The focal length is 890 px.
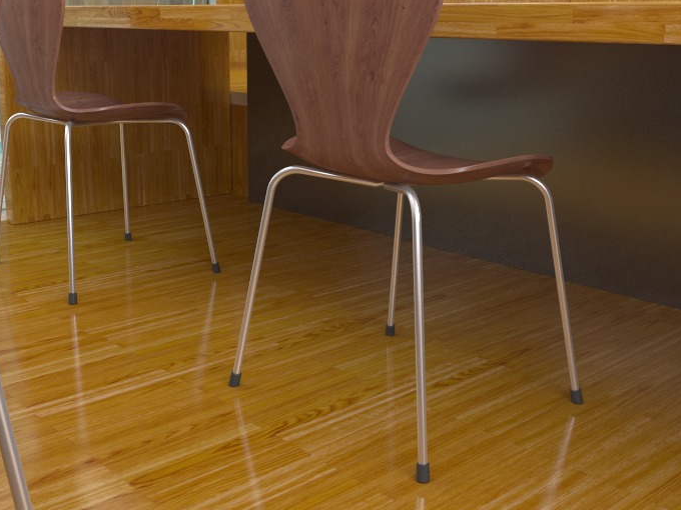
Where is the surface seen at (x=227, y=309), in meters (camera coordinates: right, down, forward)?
(-0.23, 0.11, 1.82)

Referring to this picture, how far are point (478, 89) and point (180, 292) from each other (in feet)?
2.82

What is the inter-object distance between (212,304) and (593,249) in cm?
85

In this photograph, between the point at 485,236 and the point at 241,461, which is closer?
the point at 241,461

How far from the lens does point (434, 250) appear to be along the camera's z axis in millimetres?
2305

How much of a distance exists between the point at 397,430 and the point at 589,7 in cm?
64

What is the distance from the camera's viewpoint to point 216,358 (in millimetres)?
1562

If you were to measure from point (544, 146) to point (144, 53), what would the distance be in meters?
1.31

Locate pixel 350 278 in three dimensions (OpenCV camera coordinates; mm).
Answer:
(22, 54, 2048)

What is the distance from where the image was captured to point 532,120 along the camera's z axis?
204 centimetres

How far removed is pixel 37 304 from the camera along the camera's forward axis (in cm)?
184

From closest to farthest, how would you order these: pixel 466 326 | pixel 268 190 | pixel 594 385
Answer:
pixel 268 190
pixel 594 385
pixel 466 326

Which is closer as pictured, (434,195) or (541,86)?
(541,86)

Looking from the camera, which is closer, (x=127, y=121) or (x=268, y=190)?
(x=268, y=190)

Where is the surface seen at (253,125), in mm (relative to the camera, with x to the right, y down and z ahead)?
(-276, -414, 2817)

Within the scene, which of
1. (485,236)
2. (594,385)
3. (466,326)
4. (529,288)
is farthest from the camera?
(485,236)

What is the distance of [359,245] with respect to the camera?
92.4 inches

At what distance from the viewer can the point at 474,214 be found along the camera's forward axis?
2217 mm

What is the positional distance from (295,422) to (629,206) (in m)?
0.96

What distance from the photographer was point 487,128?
2.14 m

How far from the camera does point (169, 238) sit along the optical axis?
240cm

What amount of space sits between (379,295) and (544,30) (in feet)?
2.92

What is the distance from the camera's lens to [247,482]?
115 cm
